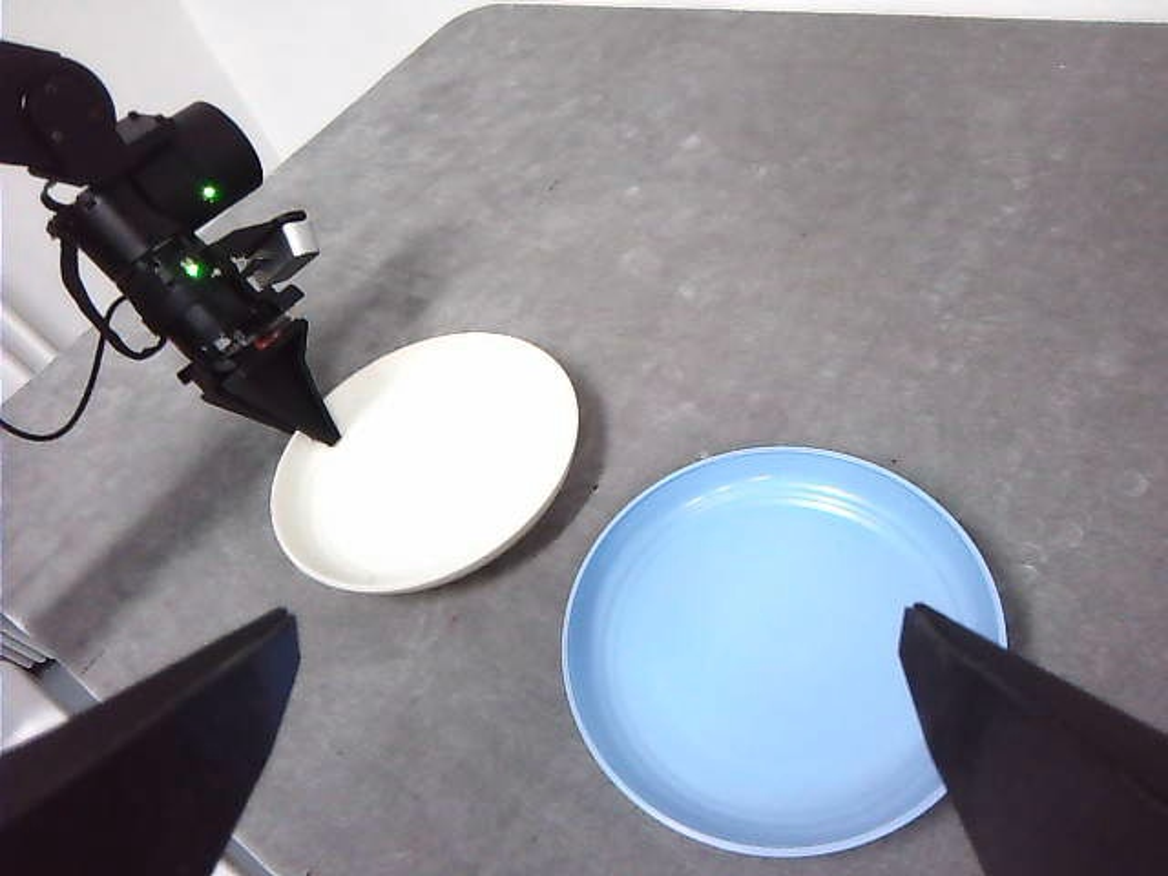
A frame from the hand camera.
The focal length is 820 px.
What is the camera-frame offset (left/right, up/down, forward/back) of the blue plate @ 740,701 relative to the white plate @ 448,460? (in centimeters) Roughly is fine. Right by 16 centimetres, down by 11 centimetres, back by 14 centimetres.
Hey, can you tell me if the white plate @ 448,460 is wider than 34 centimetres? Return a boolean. False
